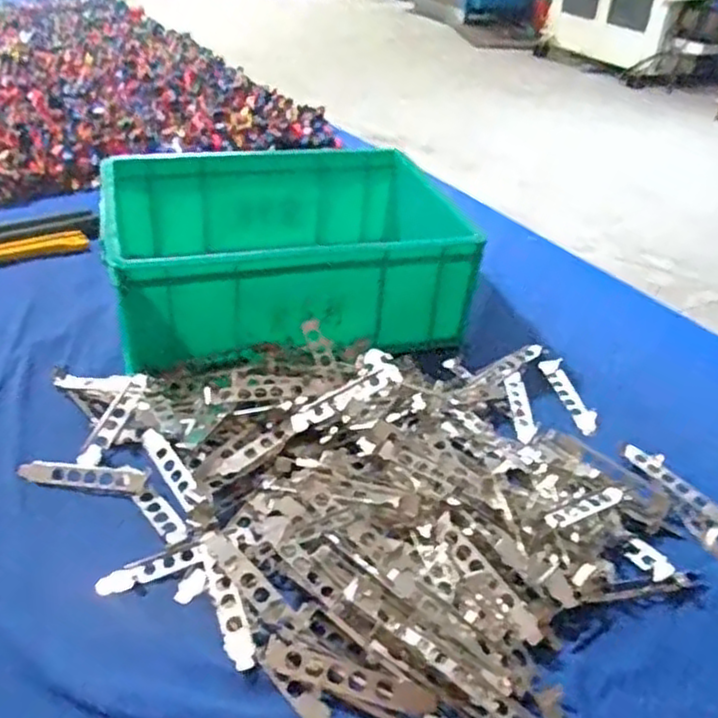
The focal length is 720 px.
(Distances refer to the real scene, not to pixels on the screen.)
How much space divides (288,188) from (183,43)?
1392 millimetres

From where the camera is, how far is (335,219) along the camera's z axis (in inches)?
41.63

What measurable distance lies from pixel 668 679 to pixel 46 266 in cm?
90.6

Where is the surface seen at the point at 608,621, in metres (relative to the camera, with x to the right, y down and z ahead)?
(0.194, 0.204, 0.558)

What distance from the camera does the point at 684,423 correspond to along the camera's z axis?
2.563 ft

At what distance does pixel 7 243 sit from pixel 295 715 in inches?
32.77

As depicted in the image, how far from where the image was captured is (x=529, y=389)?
2.668 ft

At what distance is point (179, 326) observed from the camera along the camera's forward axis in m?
0.758

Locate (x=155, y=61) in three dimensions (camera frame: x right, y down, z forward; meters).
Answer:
(-0.552, -0.807, 1.948)

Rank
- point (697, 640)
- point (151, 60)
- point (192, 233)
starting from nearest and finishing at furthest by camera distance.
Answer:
point (697, 640), point (192, 233), point (151, 60)

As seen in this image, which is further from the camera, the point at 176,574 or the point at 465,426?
the point at 465,426

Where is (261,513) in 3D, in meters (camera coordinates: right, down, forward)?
(-0.085, 0.134, 0.624)

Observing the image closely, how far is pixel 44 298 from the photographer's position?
3.036 feet

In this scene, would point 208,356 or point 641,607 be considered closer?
point 641,607

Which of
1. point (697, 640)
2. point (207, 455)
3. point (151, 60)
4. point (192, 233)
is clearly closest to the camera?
point (697, 640)

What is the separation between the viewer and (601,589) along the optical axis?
563mm

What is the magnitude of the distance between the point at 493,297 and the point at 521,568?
0.526 m

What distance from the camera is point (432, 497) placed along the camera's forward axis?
0.609 m

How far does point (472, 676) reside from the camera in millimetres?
497

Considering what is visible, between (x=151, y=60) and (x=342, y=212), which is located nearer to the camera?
(x=342, y=212)

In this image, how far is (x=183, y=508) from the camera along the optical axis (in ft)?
2.055

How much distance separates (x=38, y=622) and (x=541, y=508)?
40.9 cm

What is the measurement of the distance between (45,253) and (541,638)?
869 mm
